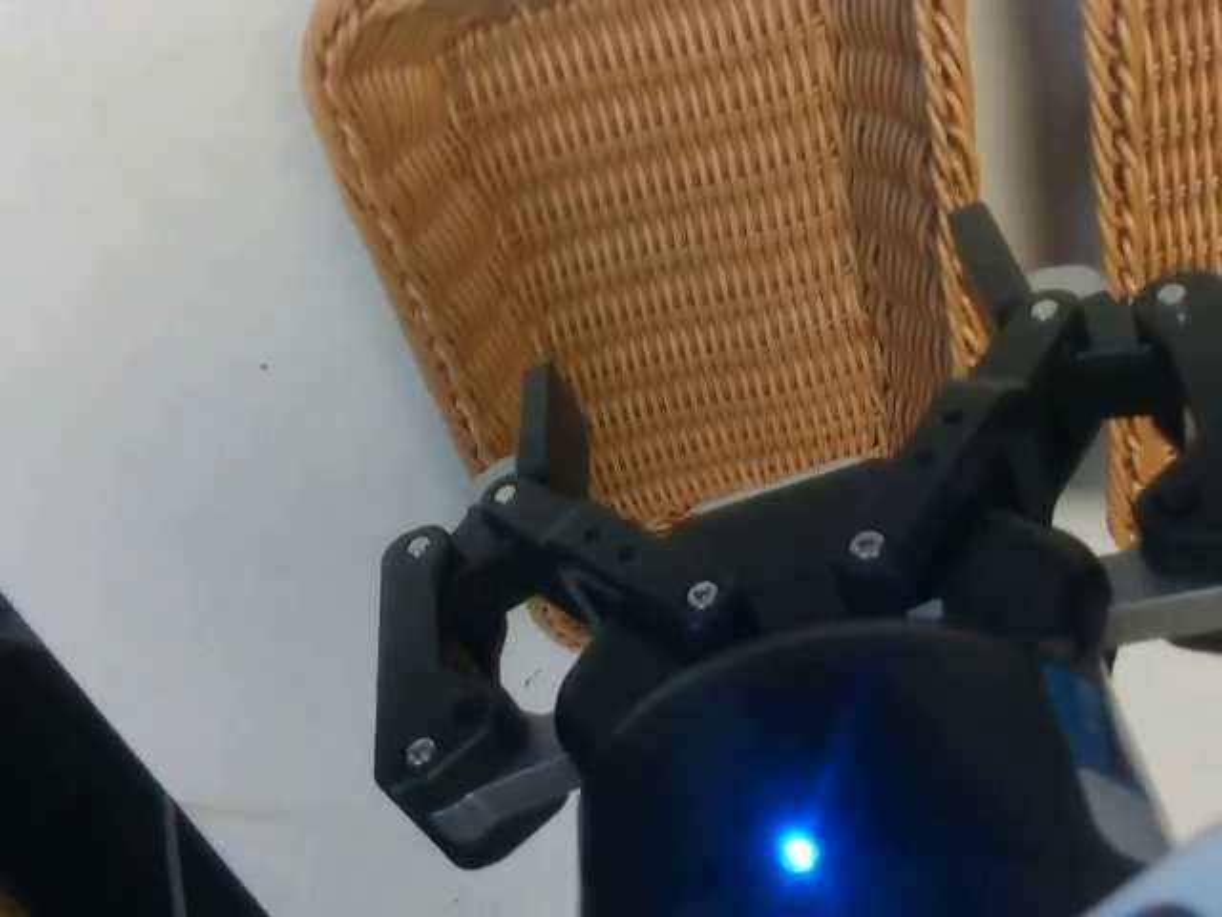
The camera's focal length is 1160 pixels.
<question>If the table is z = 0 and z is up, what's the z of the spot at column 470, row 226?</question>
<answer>approximately 0.019 m</answer>
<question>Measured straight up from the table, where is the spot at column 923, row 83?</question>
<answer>approximately 0.054 m</answer>
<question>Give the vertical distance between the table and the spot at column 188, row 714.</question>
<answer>approximately 0.000 m</answer>
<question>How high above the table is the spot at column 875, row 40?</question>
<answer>approximately 0.024 m</answer>
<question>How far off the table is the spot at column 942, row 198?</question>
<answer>approximately 0.060 m</answer>
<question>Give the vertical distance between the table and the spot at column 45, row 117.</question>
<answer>approximately 0.000 m</answer>
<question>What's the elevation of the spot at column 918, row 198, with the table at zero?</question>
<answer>approximately 0.045 m</answer>
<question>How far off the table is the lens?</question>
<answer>approximately 0.412 m</answer>
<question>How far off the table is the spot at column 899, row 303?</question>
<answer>approximately 0.023 m</answer>
